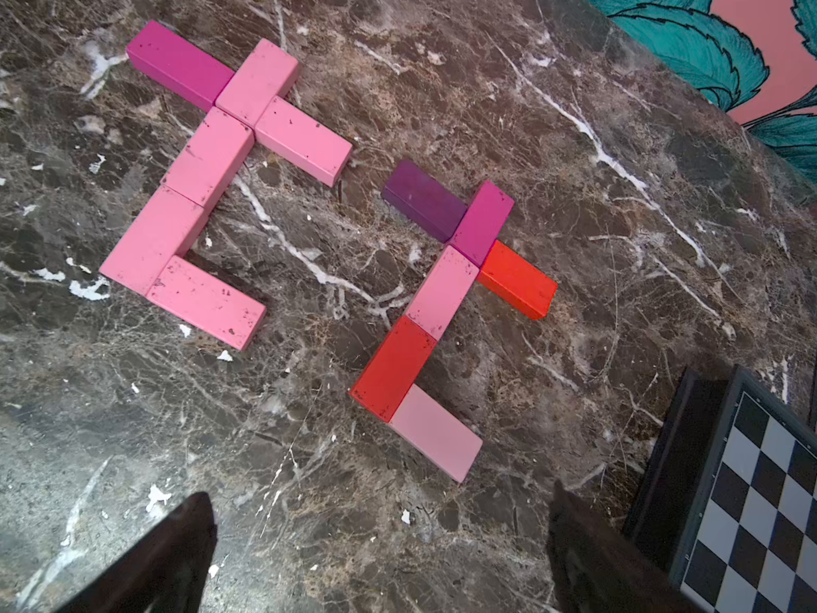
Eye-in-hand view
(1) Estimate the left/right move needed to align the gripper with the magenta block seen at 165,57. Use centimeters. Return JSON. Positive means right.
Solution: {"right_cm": -14}
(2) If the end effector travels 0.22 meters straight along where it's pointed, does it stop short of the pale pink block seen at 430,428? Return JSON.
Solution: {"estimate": false}
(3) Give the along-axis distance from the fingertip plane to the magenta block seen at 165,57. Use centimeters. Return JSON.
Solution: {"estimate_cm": 21}
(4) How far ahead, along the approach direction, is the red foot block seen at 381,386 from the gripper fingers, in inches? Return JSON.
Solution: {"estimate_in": 5}
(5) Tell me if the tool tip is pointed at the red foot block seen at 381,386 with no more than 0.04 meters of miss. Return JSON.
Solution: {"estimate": false}
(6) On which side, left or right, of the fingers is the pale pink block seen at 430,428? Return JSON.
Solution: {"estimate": "right"}
